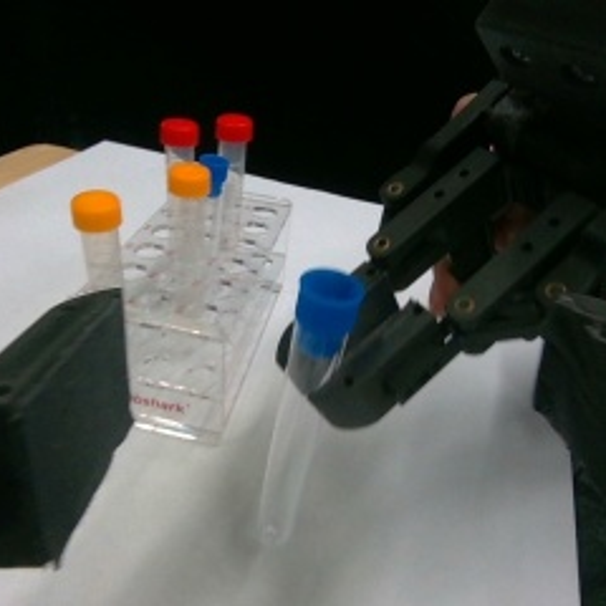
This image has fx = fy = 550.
How wide do my fingers need to spread to hold the orange cap at (94, 205)? In centimeters, please.
Answer:
2.0 centimeters wide.
Which has the lower depth value, the orange cap at (94, 205) or the blue-capped test tube at (332, 291)?
Answer:
That would be the blue-capped test tube.
Measure the blue-capped test tube at (332, 291) to the orange cap at (94, 205), straight line. In centimeters, please.
Answer:
Roughly 13.5 centimeters.
